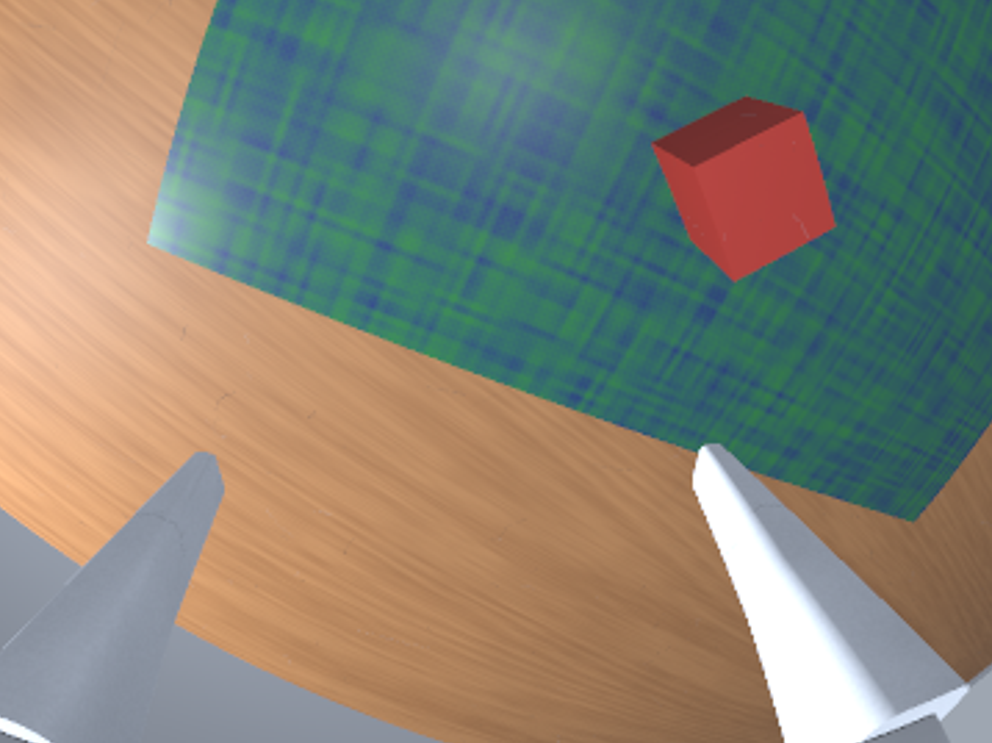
Looking down the gripper's axis, the fingertips are behind the block at (746, 184) by 3 in.
Looking down the gripper's axis, the fingertips are behind the spot at (369, 481) by 4 in.
Looking down the gripper's axis, the fingertips are behind the spot at (458, 117) by 4 in.
Looking down the gripper's axis, the fingertips are behind the spot at (367, 378) by 5 in.
To center on the block at (746, 184), the arm must translate right.
In this camera frame, the fingers aim at the block at (746, 184) once they move up.
Measured against the claw, the spot at (369, 481) lies left.
